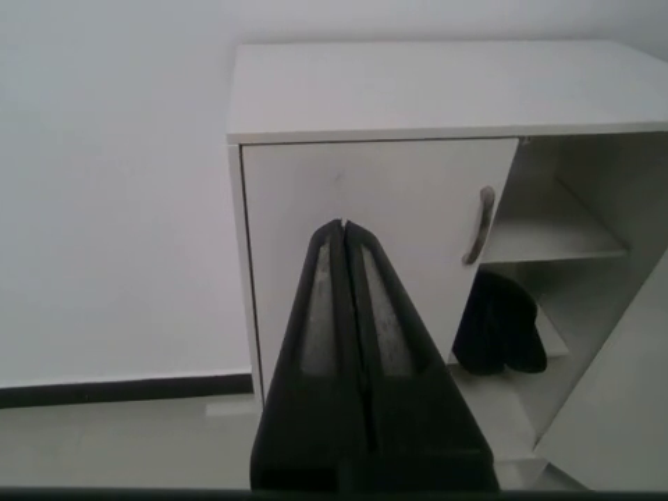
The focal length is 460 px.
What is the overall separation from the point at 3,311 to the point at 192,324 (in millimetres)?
317

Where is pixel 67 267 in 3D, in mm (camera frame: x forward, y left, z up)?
(705, 427, -28)

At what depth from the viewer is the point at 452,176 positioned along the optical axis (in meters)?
0.385

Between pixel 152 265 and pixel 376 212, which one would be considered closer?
pixel 376 212

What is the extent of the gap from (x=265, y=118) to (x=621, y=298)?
1.631ft

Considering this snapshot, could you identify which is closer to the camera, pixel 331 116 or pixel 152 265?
pixel 331 116

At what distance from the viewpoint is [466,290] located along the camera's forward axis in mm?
478

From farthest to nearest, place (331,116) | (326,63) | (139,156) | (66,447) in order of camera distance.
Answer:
(66,447) → (139,156) → (326,63) → (331,116)

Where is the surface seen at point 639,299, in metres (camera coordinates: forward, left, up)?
(0.546, -0.349, -0.057)

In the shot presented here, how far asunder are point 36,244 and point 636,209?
0.818m

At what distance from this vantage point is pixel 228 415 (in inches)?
36.19

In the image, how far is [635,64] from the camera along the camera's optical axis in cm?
51.8

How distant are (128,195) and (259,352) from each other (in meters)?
0.326

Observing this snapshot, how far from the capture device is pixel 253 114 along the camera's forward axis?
1.172 feet

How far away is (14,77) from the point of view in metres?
0.525

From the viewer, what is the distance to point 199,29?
52.7 centimetres

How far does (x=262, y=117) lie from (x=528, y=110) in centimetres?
22.1

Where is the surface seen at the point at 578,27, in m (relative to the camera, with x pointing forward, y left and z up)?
(0.599, -0.306, 0.281)

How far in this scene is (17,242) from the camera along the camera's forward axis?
665 mm

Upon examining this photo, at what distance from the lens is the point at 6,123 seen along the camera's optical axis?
1.823ft

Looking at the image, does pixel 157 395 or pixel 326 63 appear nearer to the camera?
pixel 326 63

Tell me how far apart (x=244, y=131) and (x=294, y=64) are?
6.82 inches

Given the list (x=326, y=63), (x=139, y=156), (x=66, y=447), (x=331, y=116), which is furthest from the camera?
(x=66, y=447)
